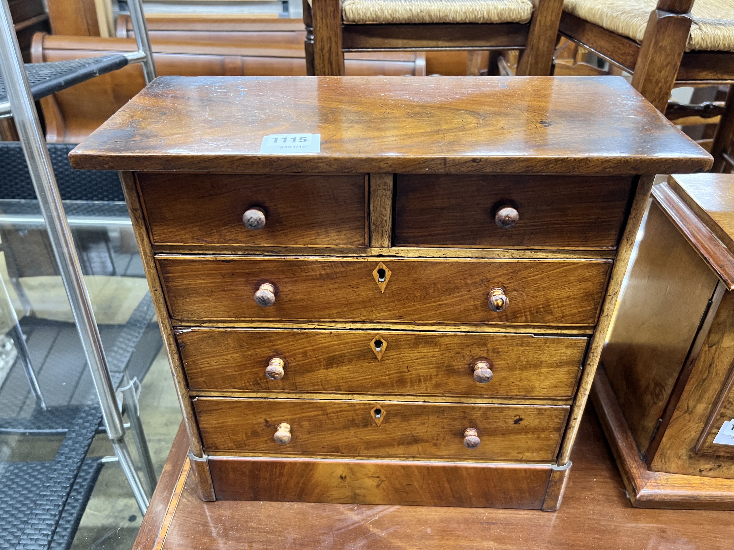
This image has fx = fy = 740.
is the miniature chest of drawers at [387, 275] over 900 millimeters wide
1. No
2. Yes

1. No

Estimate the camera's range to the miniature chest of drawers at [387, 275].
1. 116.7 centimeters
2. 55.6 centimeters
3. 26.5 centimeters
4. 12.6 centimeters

2. 55.6 centimeters

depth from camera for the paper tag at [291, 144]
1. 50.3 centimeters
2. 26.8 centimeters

1. 50.3 centimeters

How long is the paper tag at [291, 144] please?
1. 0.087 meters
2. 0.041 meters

2. 0.041 meters

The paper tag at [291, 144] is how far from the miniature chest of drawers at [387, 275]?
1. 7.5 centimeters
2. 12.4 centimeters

2. 12.4 centimeters

